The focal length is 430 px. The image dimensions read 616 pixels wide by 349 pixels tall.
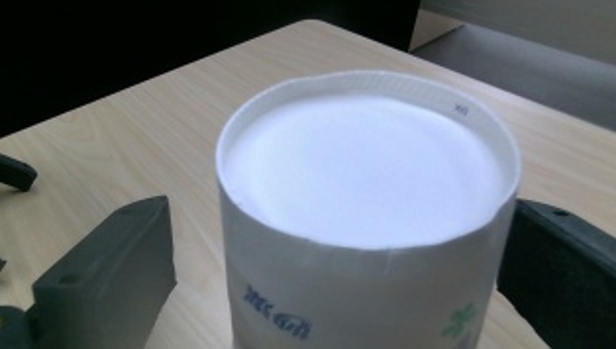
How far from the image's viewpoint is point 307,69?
1.642 feet

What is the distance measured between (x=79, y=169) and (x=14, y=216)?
6.5 cm

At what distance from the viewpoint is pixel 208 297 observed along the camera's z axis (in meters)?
0.268

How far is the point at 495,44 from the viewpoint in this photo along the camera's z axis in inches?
75.91

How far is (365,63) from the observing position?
507 mm

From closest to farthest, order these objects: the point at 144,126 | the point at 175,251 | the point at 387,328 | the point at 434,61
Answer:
the point at 387,328
the point at 175,251
the point at 144,126
the point at 434,61

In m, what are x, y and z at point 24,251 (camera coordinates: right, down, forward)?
(-0.207, 0.057, 0.303)

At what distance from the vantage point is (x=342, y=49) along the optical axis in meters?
0.536

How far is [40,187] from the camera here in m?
0.359

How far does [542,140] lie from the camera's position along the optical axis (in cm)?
38.1

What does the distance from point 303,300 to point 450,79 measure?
17.41 inches

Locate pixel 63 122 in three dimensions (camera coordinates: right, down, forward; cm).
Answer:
(-25.3, -5.4, 43.6)

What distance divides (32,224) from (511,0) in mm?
1628

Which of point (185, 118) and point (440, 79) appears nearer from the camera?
point (185, 118)

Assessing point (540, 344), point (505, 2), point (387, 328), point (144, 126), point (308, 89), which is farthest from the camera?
point (505, 2)

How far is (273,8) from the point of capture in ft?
3.253

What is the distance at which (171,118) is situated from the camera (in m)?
0.431

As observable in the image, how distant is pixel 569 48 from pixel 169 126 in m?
1.472

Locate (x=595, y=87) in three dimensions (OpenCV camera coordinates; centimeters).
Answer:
(100.1, -30.3, 151.7)

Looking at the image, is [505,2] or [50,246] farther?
[505,2]

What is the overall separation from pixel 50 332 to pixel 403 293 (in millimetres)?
57

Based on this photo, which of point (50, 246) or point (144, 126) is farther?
point (144, 126)

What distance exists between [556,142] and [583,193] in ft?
0.216
